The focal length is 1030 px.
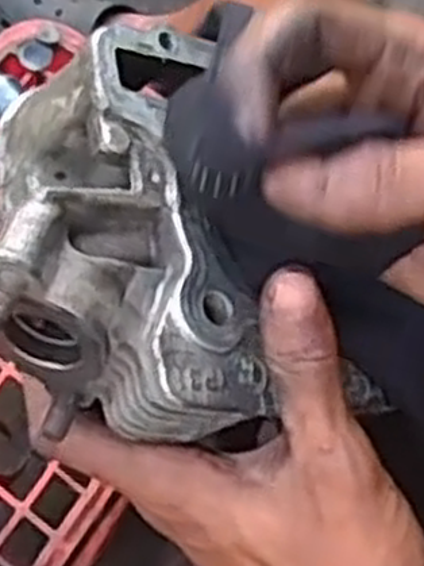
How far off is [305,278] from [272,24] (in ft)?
0.256

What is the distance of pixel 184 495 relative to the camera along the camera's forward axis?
0.318 m

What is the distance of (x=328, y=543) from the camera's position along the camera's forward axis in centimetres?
30.5

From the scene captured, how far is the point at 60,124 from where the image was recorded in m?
0.317

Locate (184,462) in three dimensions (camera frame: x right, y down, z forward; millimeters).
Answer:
(-9, 53, 320)

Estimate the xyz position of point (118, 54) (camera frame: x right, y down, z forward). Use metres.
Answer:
(-0.029, -0.070, 0.313)

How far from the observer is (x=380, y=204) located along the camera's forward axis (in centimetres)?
25.7

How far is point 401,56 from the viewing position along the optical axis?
0.267 m

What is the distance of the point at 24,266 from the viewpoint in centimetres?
27.0

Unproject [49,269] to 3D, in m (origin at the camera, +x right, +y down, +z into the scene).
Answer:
(-0.043, -0.004, 0.276)

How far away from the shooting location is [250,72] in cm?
24.5

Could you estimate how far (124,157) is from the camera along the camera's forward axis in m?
0.305

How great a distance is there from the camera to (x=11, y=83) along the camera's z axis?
72.7cm
